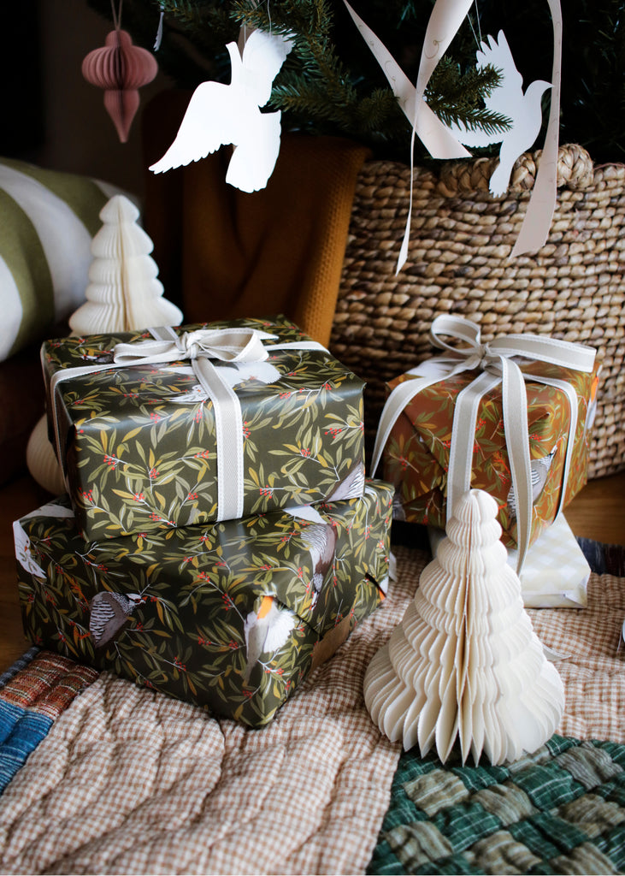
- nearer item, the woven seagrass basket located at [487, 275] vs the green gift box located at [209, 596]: The green gift box
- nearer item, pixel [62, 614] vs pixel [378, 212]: Pixel [62, 614]
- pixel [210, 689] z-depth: 36.0 inches
